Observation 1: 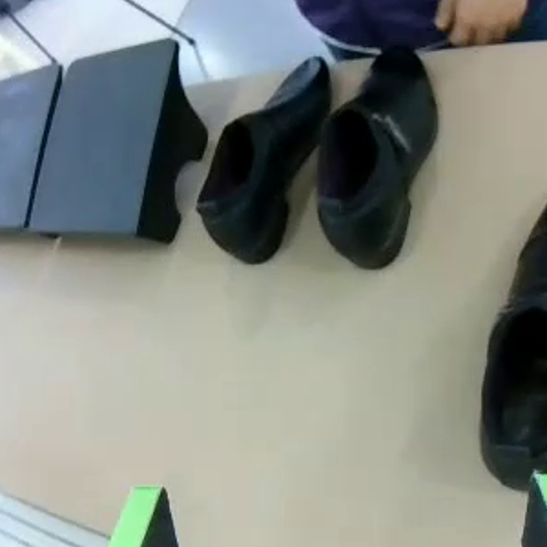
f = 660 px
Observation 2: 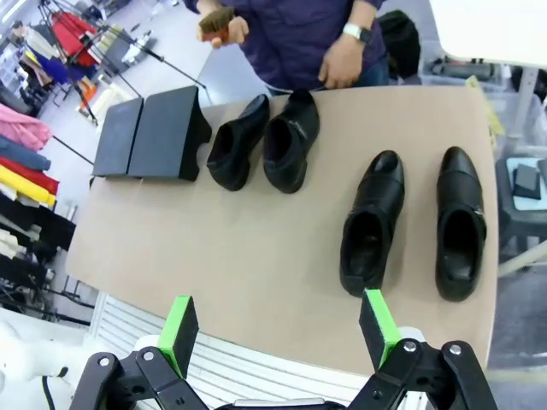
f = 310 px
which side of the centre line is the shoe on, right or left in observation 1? Right.
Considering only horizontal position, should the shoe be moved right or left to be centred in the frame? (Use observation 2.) Left.
